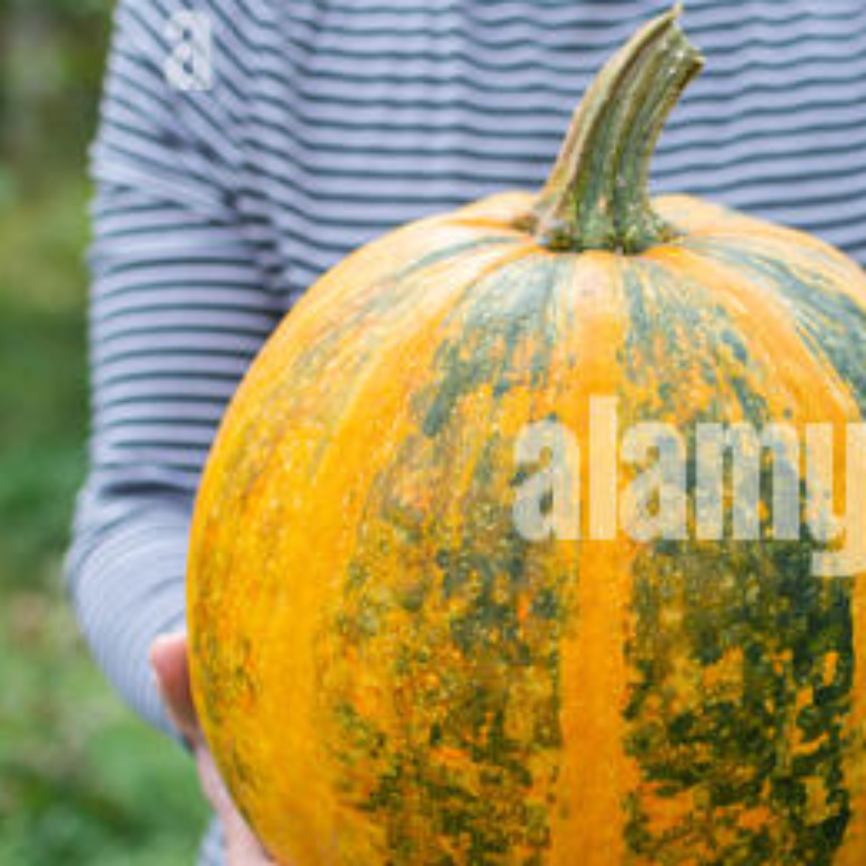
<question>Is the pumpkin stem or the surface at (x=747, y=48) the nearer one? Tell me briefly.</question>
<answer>The pumpkin stem, by the look of it.</answer>
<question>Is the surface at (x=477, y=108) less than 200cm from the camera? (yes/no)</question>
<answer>yes</answer>
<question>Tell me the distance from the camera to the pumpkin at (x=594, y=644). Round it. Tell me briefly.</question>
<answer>77cm, roughly.</answer>
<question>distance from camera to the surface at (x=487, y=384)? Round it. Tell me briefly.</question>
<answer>That's 79cm.</answer>
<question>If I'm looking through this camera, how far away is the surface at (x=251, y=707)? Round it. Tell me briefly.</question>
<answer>That's 80cm.</answer>
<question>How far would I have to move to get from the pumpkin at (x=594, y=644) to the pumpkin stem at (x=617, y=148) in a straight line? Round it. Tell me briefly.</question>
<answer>About 18cm, straight-line.</answer>
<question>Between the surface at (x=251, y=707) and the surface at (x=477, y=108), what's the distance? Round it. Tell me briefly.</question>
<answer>Around 30cm.</answer>
